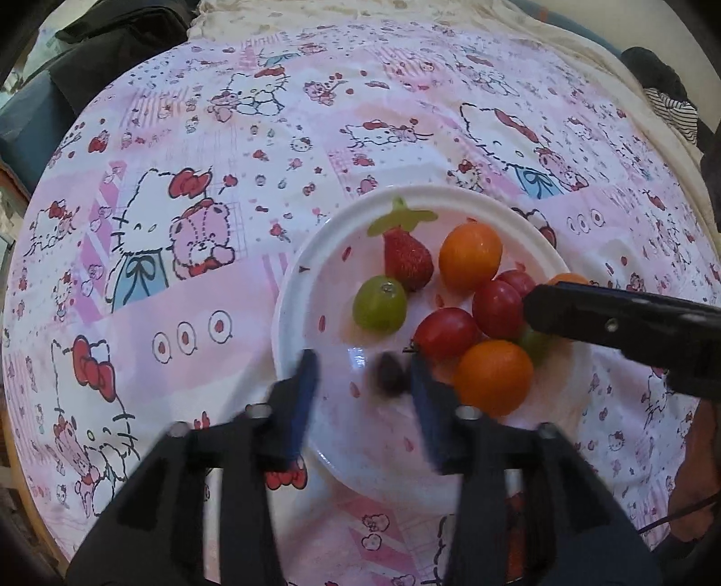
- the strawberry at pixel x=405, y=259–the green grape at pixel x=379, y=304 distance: 3.2 cm
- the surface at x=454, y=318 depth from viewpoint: 14.1 cm
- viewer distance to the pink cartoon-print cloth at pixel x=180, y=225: 15.3 cm
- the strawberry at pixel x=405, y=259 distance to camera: 15.3 cm
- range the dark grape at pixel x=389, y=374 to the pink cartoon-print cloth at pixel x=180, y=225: 16.2 cm
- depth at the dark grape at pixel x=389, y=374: 14.4 cm
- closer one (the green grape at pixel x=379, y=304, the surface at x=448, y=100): the green grape at pixel x=379, y=304
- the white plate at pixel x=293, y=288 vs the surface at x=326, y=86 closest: the white plate at pixel x=293, y=288
